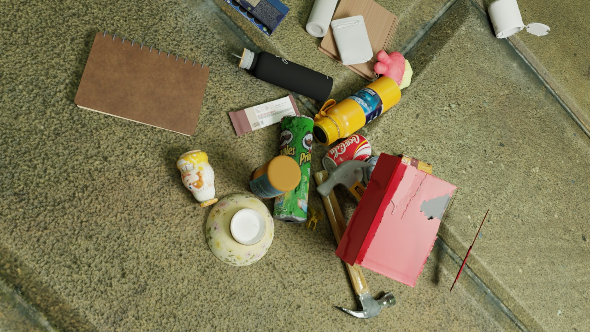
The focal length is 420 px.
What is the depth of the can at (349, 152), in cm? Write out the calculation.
Opposite edges: (322, 161), (370, 144)
Real size parallel to the image plane ≈ 11.5 cm
Size in pixels = √((370 - 322)² + (161 - 144)²) = 51 px
Distance from the camera = focal length · real size / size in pixels = 420 · 11.5 / 51 = 94.7 cm
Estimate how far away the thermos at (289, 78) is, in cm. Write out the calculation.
Opposite edges: (233, 54), (331, 91)
Real size parallel to the image plane ≈ 23.3 cm
Size in pixels = √((331 - 233)² + (91 - 54)²) = 105 px
Distance from the camera = focal length · real size / size in pixels = 420 · 23.3 / 105 = 93.2 cm
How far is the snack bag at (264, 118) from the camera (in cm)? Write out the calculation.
Opposite edges: (233, 124), (295, 103)
Real size parallel to the image plane ≈ 14.5 cm
Size in pixels = √((295 - 233)² + (124 - 103)²) = 65 px
Distance from the camera = focal length · real size / size in pixels = 420 · 14.5 / 65 = 93.7 cm
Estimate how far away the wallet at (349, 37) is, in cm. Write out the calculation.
Opposite edges: (345, 17), (358, 63)
Real size parallel to the image plane ≈ 11.7 cm
Size in pixels = √((358 - 345)² + (63 - 17)²) = 48 px
Distance from the camera = focal length · real size / size in pixels = 420 · 11.7 / 48 = 102.4 cm
